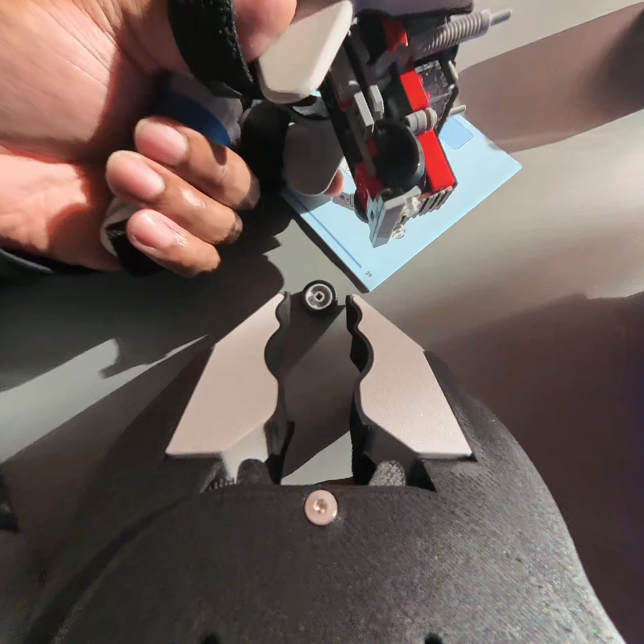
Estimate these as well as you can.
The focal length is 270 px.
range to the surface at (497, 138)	17 cm
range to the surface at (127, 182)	9 cm
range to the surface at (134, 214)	10 cm
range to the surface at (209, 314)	16 cm
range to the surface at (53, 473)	15 cm
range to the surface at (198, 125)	11 cm
